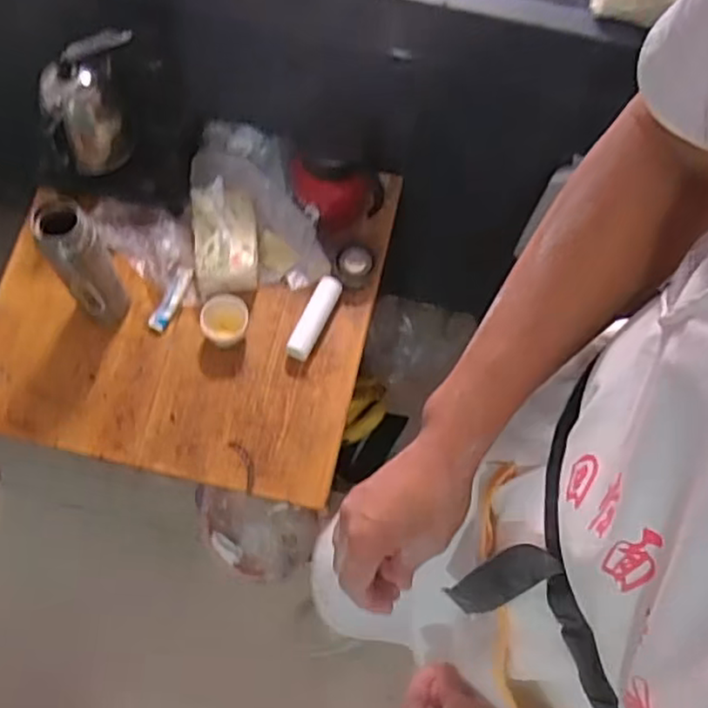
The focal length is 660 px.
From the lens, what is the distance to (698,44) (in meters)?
0.298

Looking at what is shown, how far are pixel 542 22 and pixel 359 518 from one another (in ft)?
2.451

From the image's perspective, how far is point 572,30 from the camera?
0.930 m

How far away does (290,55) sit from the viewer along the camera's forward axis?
1.060 metres

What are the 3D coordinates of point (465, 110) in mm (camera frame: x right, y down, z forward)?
(177, -385, 1138)

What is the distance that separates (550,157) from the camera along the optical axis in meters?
1.203

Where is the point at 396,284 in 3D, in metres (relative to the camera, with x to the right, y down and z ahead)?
(0.097, -0.155, 1.594)

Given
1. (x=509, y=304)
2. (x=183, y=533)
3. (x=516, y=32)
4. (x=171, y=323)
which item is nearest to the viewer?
(x=509, y=304)

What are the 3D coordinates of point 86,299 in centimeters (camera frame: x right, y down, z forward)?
(-40.1, -7.8, 98.2)

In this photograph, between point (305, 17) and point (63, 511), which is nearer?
point (305, 17)

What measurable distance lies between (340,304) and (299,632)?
725mm

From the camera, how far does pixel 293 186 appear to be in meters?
1.100

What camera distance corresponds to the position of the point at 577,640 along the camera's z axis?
15.49 inches

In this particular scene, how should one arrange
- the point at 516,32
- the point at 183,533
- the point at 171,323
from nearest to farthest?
the point at 516,32
the point at 171,323
the point at 183,533

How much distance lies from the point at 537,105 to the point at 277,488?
0.714 metres

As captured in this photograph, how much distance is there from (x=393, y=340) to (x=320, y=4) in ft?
2.822

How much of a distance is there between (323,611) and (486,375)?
1.757 ft

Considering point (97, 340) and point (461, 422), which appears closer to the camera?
point (461, 422)

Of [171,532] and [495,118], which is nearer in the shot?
[495,118]

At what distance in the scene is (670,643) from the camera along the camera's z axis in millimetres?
261

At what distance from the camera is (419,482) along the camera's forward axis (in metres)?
0.465

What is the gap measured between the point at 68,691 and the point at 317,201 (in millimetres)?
1133

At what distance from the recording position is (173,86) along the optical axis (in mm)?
1084
